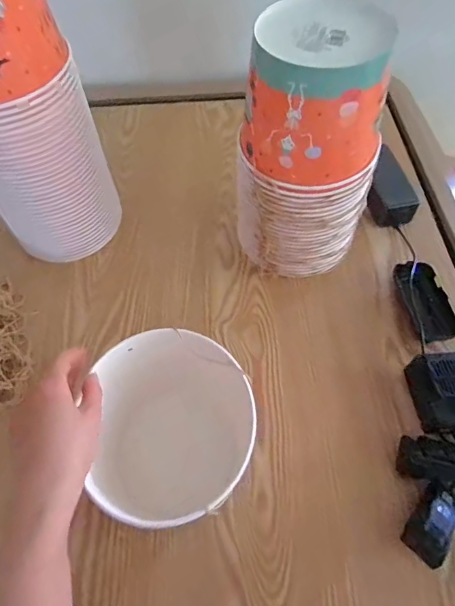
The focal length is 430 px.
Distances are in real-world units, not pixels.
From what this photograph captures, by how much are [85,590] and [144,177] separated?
20.78 inches

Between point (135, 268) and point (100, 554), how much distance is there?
13.24 inches

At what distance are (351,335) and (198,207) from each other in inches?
11.33

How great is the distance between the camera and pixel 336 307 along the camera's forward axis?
58.0cm

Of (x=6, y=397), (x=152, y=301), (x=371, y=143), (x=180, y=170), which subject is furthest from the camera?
(x=180, y=170)

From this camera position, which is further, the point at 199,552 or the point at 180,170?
the point at 180,170

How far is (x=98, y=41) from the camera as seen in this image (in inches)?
30.38

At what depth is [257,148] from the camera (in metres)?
0.440

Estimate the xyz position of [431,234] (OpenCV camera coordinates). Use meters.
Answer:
(0.290, -0.102, 0.619)

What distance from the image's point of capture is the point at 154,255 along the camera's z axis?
62.2 cm

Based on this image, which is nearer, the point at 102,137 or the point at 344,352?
the point at 344,352

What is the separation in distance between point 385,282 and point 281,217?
0.626ft

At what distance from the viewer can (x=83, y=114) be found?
1.607 ft

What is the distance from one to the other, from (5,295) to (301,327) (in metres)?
0.397

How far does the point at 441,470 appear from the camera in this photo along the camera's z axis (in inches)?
18.80

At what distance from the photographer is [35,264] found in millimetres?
612

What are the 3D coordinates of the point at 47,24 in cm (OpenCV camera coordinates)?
(-18.1, -28.0, 38.8)

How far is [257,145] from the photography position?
0.438 metres

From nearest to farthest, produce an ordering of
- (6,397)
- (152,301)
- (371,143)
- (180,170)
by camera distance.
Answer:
(371,143) < (6,397) < (152,301) < (180,170)

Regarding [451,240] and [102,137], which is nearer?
[451,240]

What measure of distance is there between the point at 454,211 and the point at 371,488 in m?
0.420

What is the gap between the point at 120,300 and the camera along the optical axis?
593 mm

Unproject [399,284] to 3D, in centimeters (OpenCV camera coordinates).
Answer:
(22.8, -2.9, 58.4)
